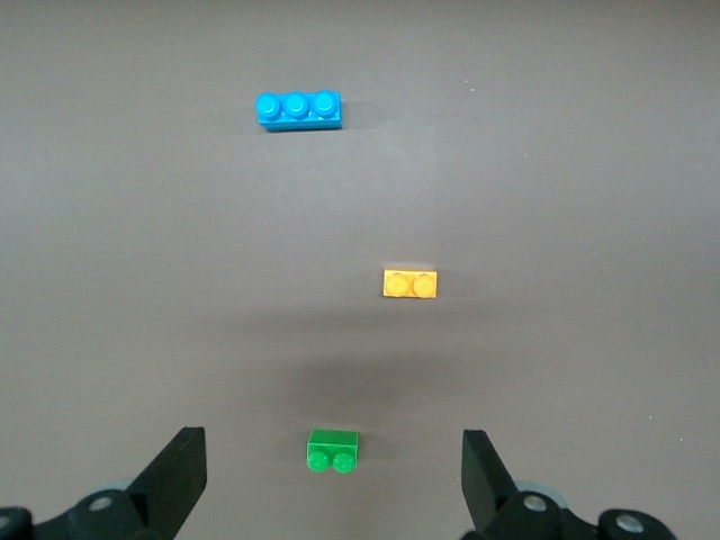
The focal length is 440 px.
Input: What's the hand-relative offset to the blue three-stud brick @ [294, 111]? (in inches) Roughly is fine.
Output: left: 3 in, up: 8 in, forward: 13 in
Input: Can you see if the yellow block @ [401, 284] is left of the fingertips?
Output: no
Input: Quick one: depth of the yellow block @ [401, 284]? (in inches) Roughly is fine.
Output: 20 in
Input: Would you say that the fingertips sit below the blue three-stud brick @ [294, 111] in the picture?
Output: yes
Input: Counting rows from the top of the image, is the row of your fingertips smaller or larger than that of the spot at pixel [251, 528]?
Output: smaller
